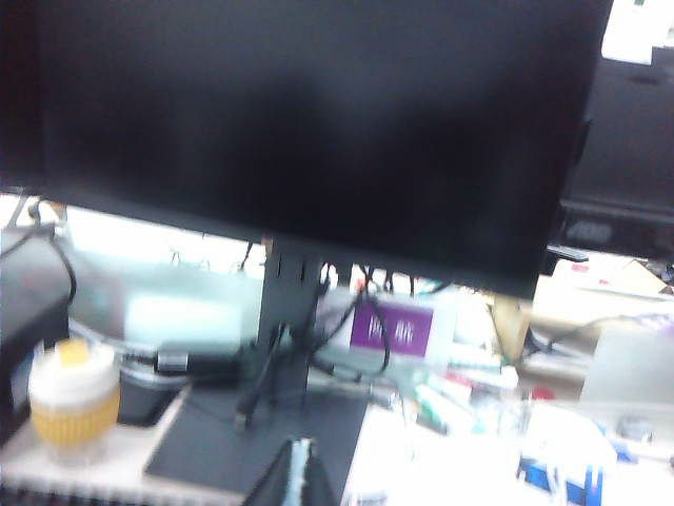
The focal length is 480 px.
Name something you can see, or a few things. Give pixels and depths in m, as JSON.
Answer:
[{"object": "yellow-sleeved cup", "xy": [73, 402], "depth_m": 0.492}]

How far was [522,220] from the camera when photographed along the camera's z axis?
0.440 metres

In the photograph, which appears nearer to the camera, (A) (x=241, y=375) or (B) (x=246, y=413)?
(B) (x=246, y=413)

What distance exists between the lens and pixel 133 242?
0.754 metres

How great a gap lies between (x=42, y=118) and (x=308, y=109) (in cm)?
31.2

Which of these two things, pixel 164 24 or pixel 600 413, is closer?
pixel 164 24

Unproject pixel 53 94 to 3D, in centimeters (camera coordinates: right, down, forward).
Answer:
(-32.1, -17.5, 52.6)

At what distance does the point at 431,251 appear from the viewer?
46.8 centimetres

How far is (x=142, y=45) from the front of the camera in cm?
48.6

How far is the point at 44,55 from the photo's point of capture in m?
0.516

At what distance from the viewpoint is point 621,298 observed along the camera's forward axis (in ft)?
2.762

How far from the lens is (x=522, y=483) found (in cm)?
56.6

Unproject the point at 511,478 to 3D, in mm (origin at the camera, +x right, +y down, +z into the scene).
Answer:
(206, 279, 600)

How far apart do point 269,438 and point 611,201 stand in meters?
0.641

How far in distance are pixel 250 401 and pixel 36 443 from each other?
0.243m

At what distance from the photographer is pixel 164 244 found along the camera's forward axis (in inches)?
29.67

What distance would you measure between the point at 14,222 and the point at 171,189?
39.4 centimetres

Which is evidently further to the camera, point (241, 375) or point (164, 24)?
point (241, 375)
